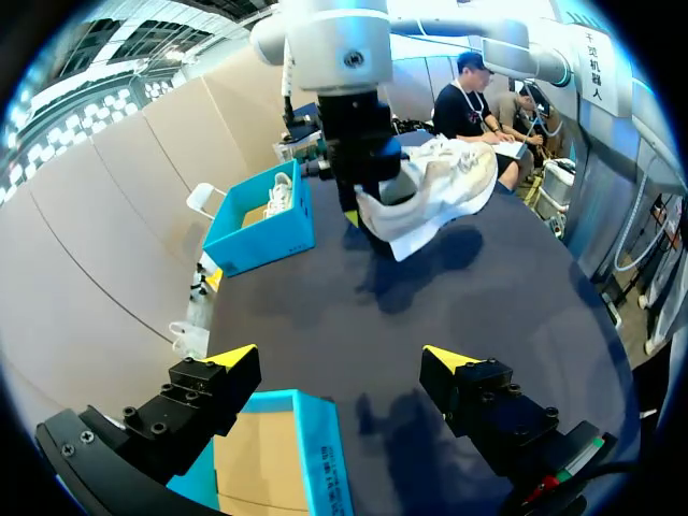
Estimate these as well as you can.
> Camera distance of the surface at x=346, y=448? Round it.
11 in
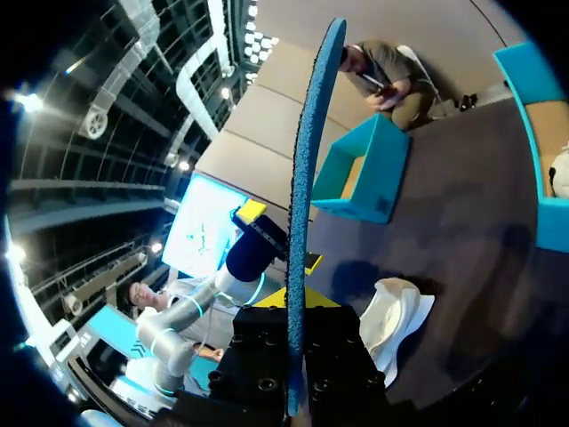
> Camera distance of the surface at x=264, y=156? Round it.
84 in
